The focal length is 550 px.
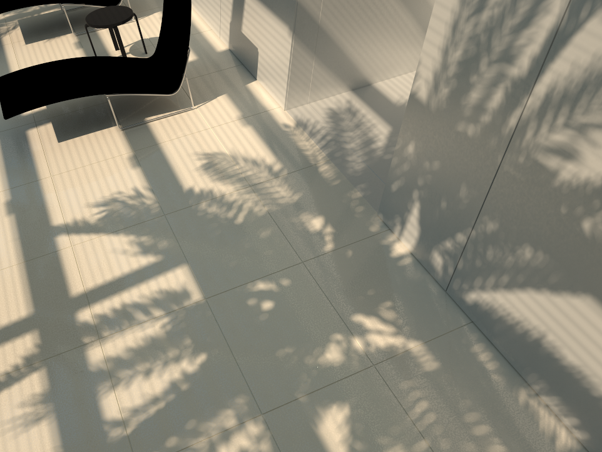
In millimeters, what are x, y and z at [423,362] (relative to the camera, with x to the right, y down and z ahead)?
(829, 910, 3564)

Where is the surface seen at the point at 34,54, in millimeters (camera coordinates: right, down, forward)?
(-3427, -2154, 7616)

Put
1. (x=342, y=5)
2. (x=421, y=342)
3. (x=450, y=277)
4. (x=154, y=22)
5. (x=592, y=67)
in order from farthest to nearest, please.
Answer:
(x=154, y=22), (x=342, y=5), (x=450, y=277), (x=421, y=342), (x=592, y=67)

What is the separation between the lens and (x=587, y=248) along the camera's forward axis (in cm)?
292

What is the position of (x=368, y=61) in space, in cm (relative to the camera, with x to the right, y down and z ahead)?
(72, -172, 626)

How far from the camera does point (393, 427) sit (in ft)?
10.5

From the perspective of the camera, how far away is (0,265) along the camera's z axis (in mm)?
4594

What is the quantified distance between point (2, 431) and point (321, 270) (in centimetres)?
249

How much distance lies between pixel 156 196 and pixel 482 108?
2981 millimetres

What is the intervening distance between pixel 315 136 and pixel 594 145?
10.5 feet

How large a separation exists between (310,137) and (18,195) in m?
2.85

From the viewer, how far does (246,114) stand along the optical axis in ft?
20.1

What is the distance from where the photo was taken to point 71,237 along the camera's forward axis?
481 cm

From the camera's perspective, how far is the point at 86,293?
429 centimetres

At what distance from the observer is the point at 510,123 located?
333 cm

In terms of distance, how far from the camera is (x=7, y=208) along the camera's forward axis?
5181mm

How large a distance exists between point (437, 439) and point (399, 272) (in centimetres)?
143

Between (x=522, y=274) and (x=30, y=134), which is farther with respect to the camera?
(x=30, y=134)

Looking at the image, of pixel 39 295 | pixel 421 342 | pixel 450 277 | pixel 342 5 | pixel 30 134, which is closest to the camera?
pixel 421 342

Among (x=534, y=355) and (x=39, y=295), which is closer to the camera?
(x=534, y=355)

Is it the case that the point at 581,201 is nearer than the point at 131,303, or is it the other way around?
the point at 581,201

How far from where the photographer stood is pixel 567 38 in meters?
2.95

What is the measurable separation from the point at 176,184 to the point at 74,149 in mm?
1346
